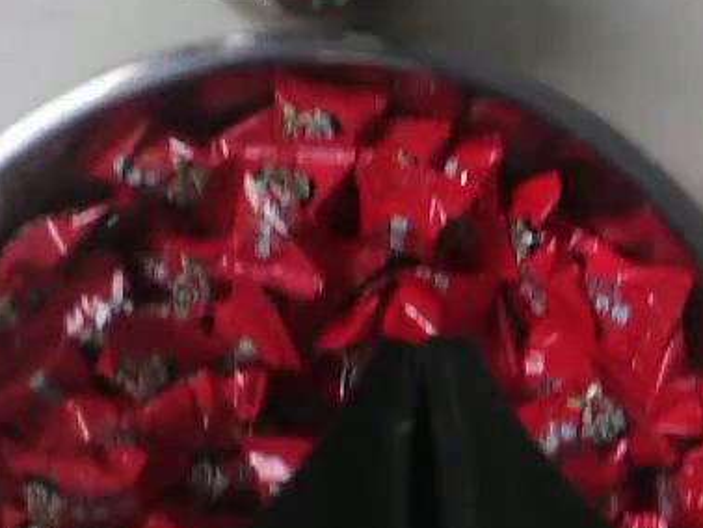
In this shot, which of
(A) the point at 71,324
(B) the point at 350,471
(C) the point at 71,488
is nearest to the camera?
(B) the point at 350,471

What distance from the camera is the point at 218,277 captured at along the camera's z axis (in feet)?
0.785

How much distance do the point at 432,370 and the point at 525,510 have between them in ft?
0.094

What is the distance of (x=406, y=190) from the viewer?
227 millimetres

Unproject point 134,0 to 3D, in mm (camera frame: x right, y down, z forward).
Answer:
(-65, -80, 278)

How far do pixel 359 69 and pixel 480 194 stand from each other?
0.046 m

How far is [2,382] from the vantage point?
0.236 metres

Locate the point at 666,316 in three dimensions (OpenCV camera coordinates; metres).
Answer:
(0.078, 0.013, 0.224)

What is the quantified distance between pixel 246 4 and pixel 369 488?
6.94 inches

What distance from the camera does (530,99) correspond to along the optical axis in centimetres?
22.4

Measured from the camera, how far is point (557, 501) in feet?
0.262

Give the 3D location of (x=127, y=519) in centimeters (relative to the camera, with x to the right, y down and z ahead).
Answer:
(-5.0, 5.7, 22.4)

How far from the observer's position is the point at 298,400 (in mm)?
238

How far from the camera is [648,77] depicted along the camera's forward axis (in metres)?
0.260

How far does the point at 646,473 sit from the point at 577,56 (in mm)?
118

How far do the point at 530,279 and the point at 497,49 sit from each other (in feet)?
0.244

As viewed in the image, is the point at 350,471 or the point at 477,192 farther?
the point at 477,192

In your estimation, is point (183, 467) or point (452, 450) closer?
point (452, 450)

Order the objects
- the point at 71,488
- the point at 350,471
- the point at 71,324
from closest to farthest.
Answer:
the point at 350,471 < the point at 71,488 < the point at 71,324

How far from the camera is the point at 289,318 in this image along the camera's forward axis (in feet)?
0.755

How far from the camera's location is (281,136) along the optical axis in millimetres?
237

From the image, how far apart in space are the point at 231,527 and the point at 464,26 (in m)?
0.151

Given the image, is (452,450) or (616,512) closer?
(452,450)
